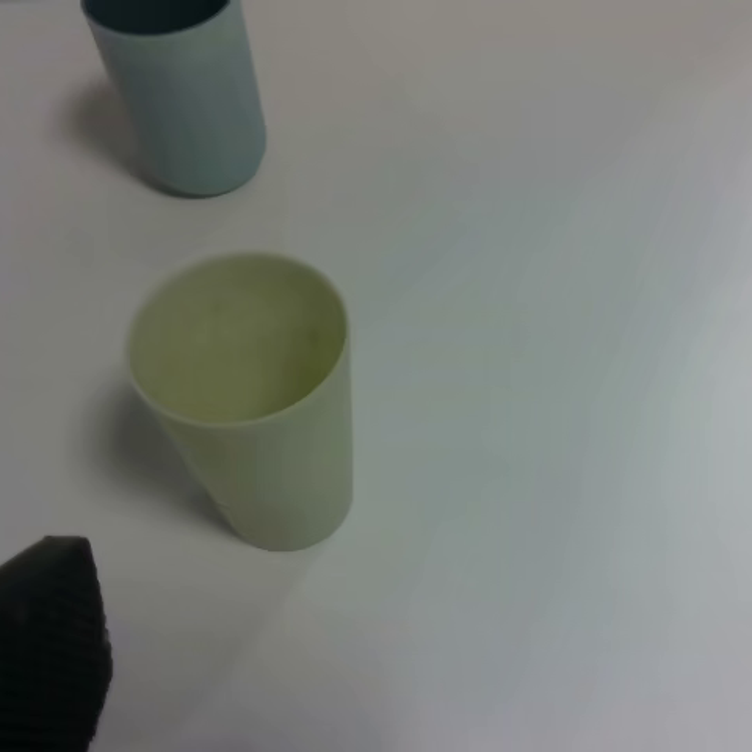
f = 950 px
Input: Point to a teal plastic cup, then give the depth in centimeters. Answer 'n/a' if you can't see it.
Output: (179, 88), 44.5 centimetres
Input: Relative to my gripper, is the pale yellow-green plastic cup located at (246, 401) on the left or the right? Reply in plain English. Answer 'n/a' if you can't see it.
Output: With the gripper as reference, the pale yellow-green plastic cup located at (246, 401) sits to the left.
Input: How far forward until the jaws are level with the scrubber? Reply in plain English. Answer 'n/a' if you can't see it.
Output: n/a
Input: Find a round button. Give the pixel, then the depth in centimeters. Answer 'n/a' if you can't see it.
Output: n/a
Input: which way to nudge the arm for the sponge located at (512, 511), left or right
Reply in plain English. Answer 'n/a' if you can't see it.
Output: n/a
